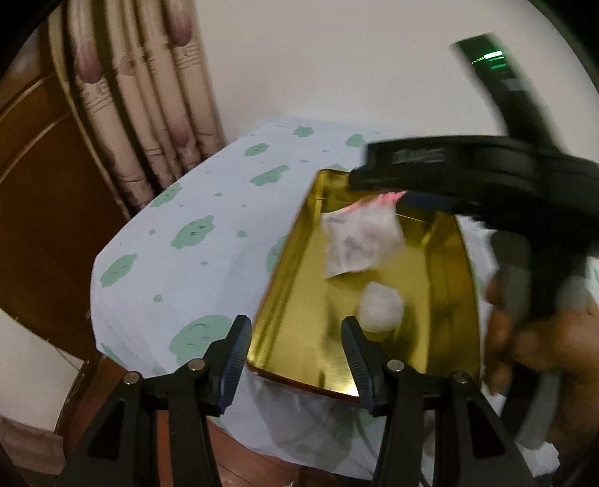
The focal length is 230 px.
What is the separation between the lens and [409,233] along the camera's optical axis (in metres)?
0.275

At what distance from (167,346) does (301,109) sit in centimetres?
62.2

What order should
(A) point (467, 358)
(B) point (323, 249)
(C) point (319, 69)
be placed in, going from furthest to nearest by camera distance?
1. (C) point (319, 69)
2. (B) point (323, 249)
3. (A) point (467, 358)

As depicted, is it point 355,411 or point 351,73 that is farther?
point 351,73

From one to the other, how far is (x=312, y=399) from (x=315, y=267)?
13.5cm

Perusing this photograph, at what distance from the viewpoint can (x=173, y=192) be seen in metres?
0.349

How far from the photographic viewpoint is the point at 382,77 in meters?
0.373

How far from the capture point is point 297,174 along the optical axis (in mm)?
364

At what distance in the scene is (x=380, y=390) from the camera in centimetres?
6.6

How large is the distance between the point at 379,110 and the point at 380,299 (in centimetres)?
48.8

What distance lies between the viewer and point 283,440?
0.465ft

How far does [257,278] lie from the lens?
0.234m

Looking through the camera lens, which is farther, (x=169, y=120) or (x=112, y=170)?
(x=169, y=120)

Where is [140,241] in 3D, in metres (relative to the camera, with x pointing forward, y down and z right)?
(0.279, -0.025, -0.225)

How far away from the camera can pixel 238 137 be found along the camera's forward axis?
70.7 centimetres

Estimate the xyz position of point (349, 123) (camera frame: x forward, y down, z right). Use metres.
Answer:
(0.510, -0.347, 0.140)

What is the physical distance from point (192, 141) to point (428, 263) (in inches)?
29.89
